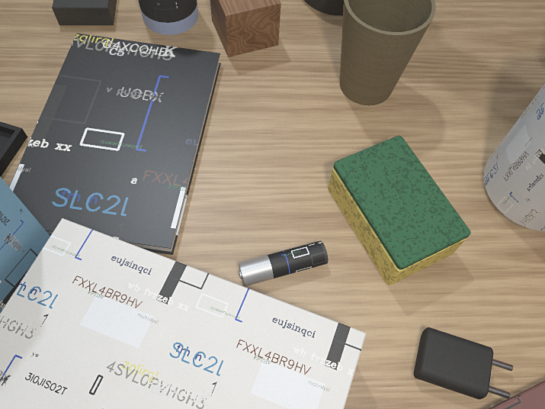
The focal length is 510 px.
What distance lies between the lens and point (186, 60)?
0.468 m

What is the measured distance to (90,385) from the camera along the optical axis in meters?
0.294

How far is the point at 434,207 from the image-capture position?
14.79 inches

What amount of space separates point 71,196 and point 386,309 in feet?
0.836

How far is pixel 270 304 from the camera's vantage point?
1.047ft

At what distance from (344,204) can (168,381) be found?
0.188 m

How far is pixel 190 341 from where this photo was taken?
307 millimetres

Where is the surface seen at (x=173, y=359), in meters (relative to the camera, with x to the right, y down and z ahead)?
(-0.058, 0.091, 0.302)

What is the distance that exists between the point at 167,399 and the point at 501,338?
0.241 m

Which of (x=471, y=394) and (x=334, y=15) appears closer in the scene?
(x=471, y=394)

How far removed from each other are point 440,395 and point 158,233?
0.232m

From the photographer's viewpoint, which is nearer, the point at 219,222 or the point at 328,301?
the point at 328,301

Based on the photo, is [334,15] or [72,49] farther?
[334,15]

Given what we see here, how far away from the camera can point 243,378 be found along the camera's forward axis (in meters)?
0.298

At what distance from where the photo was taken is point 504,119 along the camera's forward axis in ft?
1.532

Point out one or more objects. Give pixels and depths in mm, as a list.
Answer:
- charger (456, 364): 344 mm
- sponge (396, 209): 374 mm
- cup (377, 49): 397 mm
- block (245, 16): 453 mm

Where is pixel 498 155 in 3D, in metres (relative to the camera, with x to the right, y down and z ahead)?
(0.180, -0.039, 0.404)

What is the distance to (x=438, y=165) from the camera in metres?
0.441
